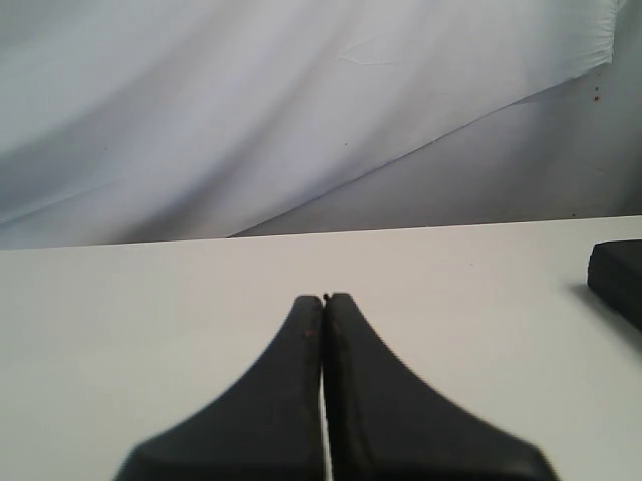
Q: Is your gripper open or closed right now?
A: Closed, or very nearly so
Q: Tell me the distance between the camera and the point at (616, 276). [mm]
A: 487
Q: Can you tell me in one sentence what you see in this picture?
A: I see my dark gripper fingers over a mostly bare, pale table, with a black object at the right edge and a white sheet hanging in front of a grey wall behind it.
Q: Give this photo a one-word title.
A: Tabletop
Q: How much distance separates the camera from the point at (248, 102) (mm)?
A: 835
